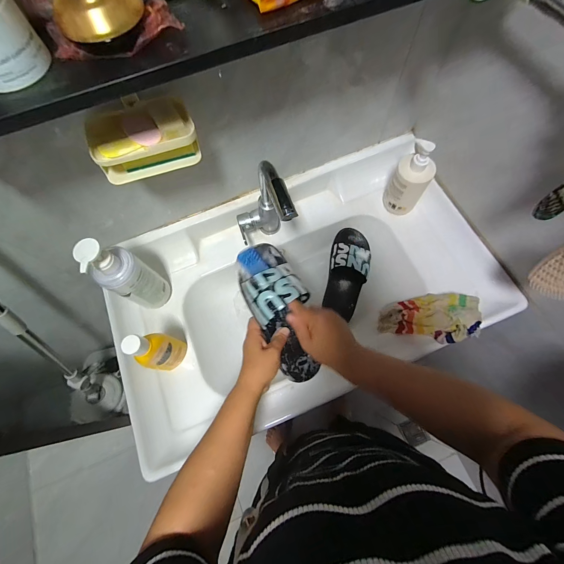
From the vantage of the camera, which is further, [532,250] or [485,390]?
[532,250]

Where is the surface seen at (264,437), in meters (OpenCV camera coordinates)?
(-0.077, 0.695, 1.276)

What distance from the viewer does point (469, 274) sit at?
63.3cm

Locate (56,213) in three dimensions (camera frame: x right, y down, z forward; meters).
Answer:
(-0.406, -0.123, 0.516)

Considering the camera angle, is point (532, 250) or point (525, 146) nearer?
point (525, 146)

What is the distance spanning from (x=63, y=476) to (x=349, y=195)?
170.8 centimetres

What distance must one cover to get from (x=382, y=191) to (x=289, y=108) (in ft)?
1.10

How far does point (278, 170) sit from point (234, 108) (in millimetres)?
173

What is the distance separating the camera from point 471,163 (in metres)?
0.59

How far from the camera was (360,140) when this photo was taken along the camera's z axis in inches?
27.22

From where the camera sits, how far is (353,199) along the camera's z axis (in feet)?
2.43

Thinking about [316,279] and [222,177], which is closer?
[222,177]

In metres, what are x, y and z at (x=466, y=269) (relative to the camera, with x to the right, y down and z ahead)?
(0.410, -0.027, 0.636)

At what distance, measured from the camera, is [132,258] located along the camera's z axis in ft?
1.72

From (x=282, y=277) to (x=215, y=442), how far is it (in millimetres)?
250

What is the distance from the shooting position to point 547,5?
13.79 inches

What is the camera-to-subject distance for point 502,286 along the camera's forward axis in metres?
0.60

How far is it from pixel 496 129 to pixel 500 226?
18.8 cm

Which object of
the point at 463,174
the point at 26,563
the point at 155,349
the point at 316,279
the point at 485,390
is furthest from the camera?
the point at 26,563

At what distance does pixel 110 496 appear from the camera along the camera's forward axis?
1.41 meters

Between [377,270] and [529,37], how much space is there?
47.4cm

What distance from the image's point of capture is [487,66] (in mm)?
495

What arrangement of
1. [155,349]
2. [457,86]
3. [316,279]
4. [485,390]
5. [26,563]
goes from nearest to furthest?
[485,390] → [155,349] → [457,86] → [316,279] → [26,563]
